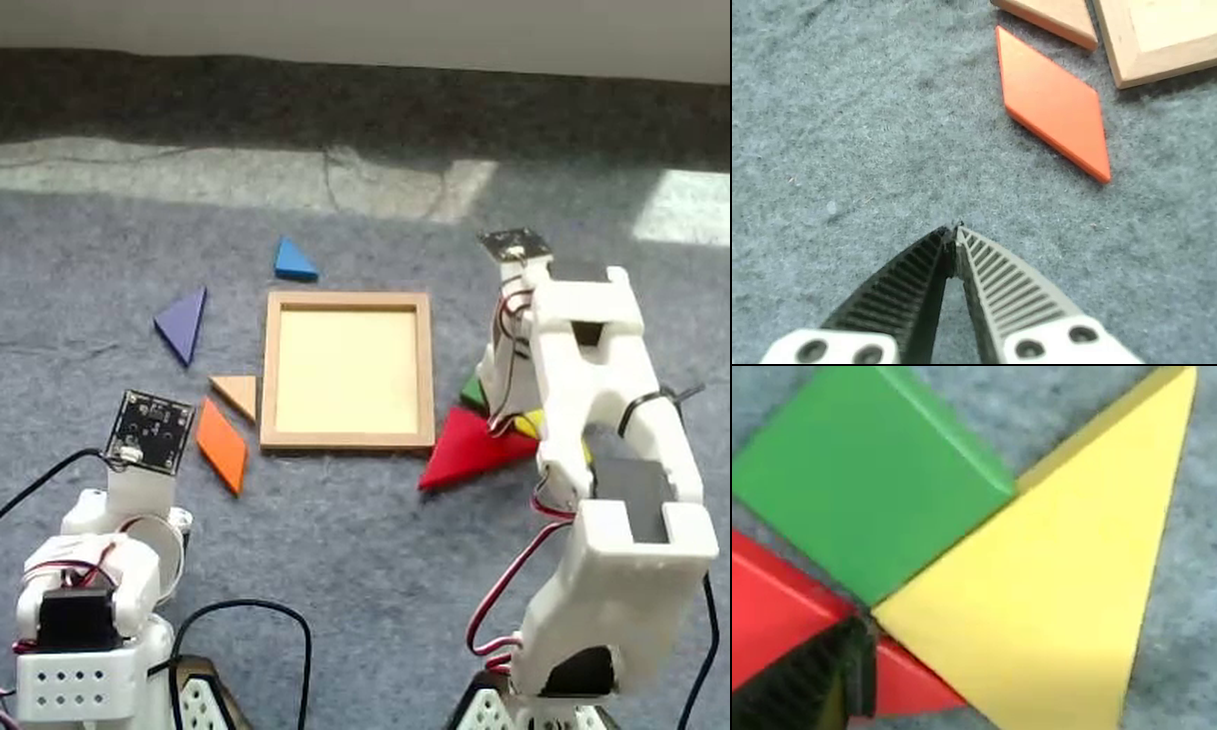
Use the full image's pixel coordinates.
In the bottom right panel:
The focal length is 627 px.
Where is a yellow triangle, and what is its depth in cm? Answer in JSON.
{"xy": [1065, 597], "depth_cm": 10.9}
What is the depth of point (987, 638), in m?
0.115
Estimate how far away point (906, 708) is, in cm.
12.6
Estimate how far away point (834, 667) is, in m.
0.104
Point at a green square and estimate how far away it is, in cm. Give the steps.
Pixel: (864, 464)
Edges: (788, 400), (941, 554)
Apparent size = sqrt((941 - 788)**2 + (554 - 400)**2) = 217 px
True size ~ 3.5 cm
Depth = focal length * true size / apparent size = 627 * 3.5 / 217 = 10.1 cm
